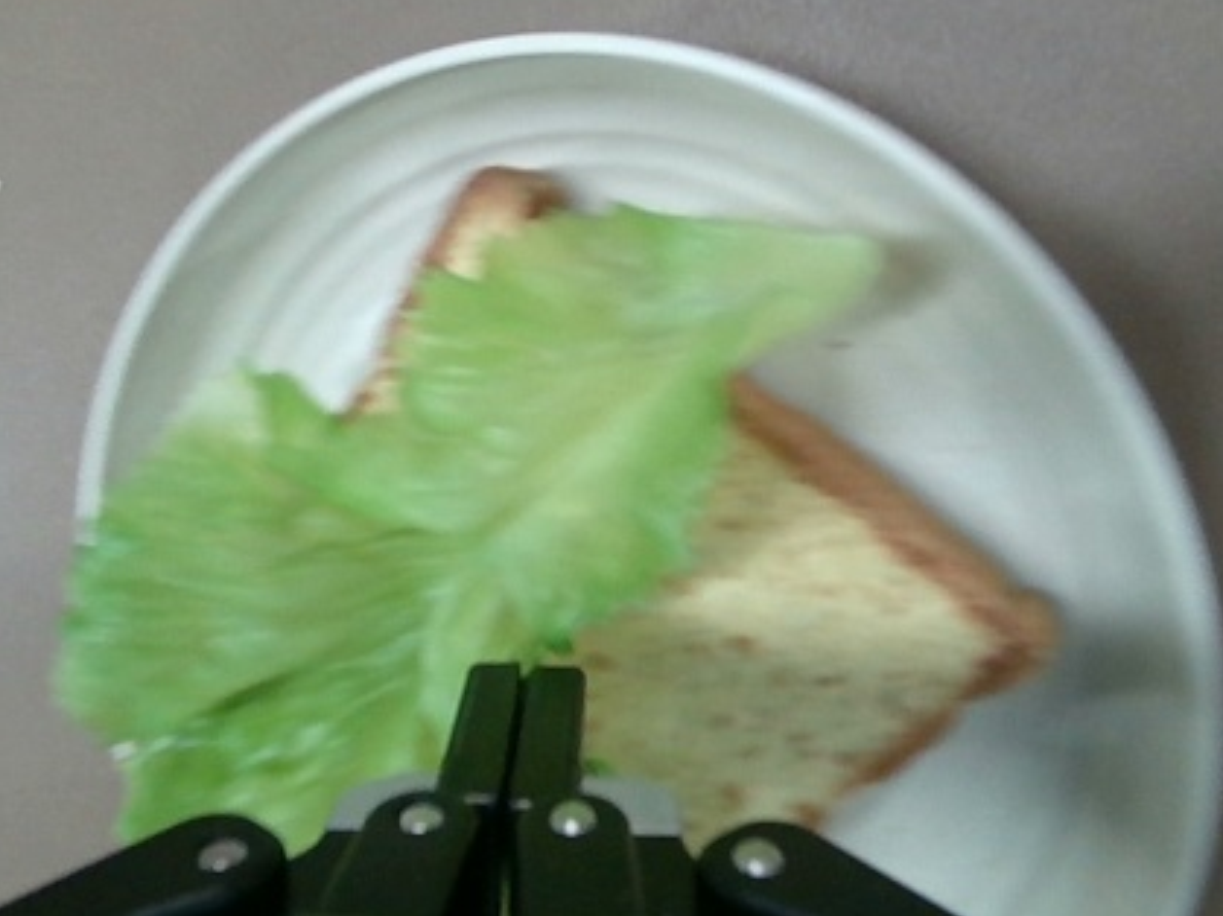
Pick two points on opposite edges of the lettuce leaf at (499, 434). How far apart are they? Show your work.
True span ≈ 13.3 cm
Edges: (114, 742), (762, 225)
Span in pixels = √((762 - 114)² + (742 - 225)²) = 829 px
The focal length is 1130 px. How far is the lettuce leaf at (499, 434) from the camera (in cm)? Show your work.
Depth = focal length × true span / span in pixels = 1130 × 13.3 / 829 = 18.1 cm
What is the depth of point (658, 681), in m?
0.18
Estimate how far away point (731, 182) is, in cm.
17.5
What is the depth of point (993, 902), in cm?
17.8
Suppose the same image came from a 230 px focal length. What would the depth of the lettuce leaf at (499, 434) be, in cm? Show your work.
Depth = focal length × true span / span in pixels = 230 × 13.3 / 829 = 3.7 cm
